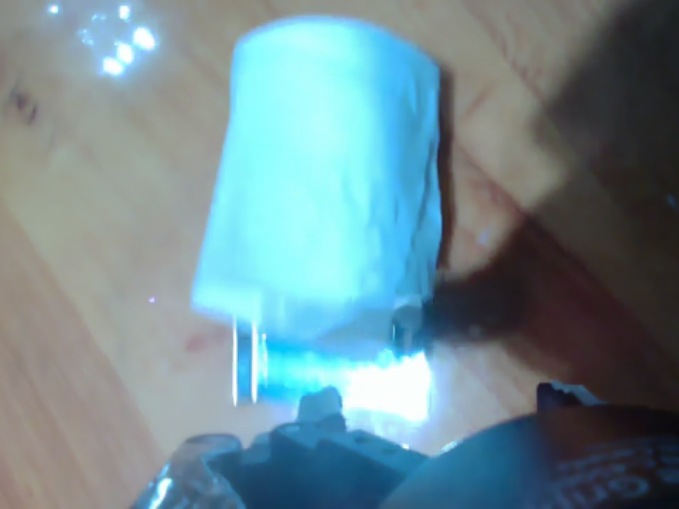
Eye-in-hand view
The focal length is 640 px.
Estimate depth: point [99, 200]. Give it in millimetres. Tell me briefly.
Depth: 367 mm.
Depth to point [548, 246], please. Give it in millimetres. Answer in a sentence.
The depth is 329 mm.
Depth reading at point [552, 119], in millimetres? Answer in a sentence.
It's roughly 331 mm from the lens.
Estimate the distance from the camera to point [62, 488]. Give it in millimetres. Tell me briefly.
About 362 mm from the camera.
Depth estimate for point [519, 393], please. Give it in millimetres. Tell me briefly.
Roughly 329 mm.
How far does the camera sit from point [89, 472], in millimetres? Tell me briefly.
Maybe 361 mm.
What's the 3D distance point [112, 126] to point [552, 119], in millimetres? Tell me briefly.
242 mm or so.
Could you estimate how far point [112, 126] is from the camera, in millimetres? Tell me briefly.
About 367 mm.
